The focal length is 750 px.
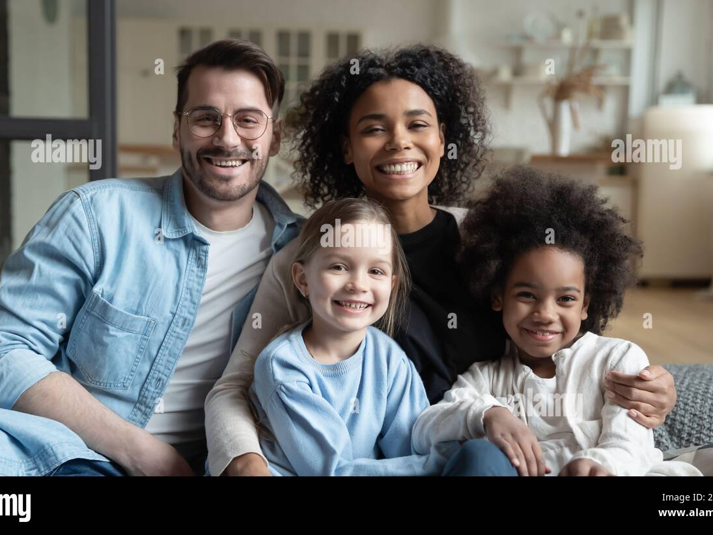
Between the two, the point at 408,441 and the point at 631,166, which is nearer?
the point at 408,441

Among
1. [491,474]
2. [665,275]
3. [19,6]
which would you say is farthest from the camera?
[665,275]

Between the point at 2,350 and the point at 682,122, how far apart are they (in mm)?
5357

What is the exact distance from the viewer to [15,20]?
2436mm

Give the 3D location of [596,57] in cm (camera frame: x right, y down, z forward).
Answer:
(199, -174, 625)

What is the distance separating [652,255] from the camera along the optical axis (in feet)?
18.5

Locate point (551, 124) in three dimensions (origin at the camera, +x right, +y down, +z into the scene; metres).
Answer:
(1.52, -1.11, 5.88)

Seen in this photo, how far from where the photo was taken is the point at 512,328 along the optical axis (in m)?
1.33

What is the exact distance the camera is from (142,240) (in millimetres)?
1395

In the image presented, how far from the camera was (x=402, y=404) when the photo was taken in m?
1.26

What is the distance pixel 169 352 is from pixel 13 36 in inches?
63.1

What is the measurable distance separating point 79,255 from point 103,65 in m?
0.89

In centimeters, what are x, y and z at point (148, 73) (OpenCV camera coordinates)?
(-176, -164, 636)

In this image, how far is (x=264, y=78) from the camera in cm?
146

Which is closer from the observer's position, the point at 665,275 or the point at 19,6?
the point at 19,6

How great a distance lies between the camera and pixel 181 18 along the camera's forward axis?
6.44 metres

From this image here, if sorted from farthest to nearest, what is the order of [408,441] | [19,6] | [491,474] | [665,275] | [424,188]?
[665,275] → [19,6] → [424,188] → [408,441] → [491,474]

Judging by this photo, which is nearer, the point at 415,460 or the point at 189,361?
the point at 415,460

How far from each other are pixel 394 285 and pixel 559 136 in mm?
4869

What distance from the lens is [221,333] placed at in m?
1.42
